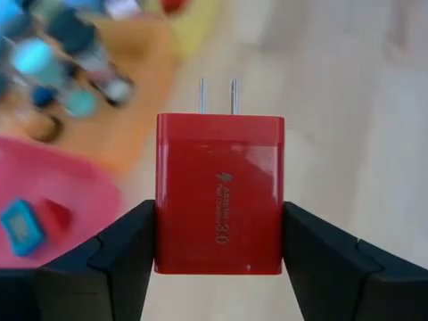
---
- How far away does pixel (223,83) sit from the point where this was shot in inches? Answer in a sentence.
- Pixel (223,83) lies at roughly 14.2 inches from the camera.
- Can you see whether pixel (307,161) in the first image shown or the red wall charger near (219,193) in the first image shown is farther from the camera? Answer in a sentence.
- Of pixel (307,161) in the first image shown and the red wall charger near (219,193) in the first image shown, the more remote from the camera is pixel (307,161) in the first image shown.
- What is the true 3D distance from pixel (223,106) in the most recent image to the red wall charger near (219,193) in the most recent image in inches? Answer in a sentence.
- The straight-line distance between pixel (223,106) in the most recent image and the red wall charger near (219,193) in the most recent image is 10.2 inches.
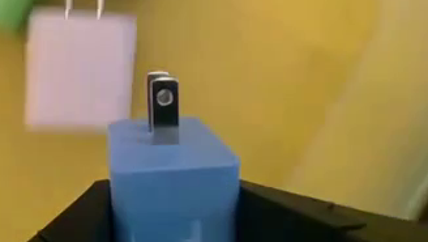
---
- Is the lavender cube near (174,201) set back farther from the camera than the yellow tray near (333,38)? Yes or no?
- No.
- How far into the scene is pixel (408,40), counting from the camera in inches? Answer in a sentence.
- In camera coordinates, pixel (408,40) has a depth of 8.6 inches.
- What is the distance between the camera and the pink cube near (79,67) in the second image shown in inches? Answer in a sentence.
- The pink cube near (79,67) in the second image shown is at a depth of 6.0 inches.
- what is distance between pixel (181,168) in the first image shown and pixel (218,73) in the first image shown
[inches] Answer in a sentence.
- From pixel (181,168) in the first image shown to pixel (218,73) in the first image shown it is 11.6 inches.
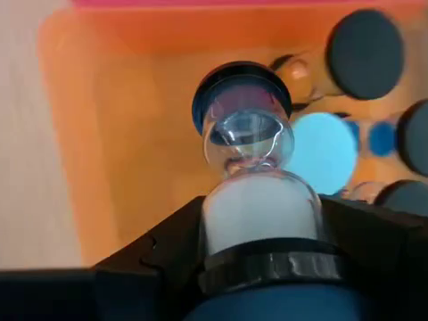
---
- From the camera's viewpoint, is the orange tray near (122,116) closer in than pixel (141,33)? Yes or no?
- No.
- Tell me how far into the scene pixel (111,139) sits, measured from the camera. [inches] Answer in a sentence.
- From the lens, pixel (111,139) is about 8.7 inches away.
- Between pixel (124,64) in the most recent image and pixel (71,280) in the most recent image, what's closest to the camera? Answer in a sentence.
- For pixel (124,64) in the most recent image versus pixel (71,280) in the most recent image, closer to the camera is pixel (71,280) in the most recent image.
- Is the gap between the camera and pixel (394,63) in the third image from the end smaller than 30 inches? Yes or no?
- Yes.
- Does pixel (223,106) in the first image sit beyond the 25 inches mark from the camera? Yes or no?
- No.
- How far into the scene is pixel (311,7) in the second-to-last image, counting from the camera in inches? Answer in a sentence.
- Along the camera's viewing axis, pixel (311,7) in the second-to-last image is 8.1 inches out.
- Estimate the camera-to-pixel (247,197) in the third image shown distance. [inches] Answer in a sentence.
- Along the camera's viewing axis, pixel (247,197) in the third image shown is 3.2 inches out.
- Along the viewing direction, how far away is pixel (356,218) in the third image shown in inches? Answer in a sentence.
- Pixel (356,218) in the third image shown appears at a camera distance of 2.9 inches.
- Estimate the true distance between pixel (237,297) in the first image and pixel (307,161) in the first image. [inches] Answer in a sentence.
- The straight-line distance between pixel (237,297) in the first image and pixel (307,161) in the first image is 5.7 inches.
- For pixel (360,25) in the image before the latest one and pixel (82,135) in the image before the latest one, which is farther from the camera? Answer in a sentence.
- Comparing pixel (82,135) in the image before the latest one and pixel (360,25) in the image before the latest one, the more distant object is pixel (360,25) in the image before the latest one.
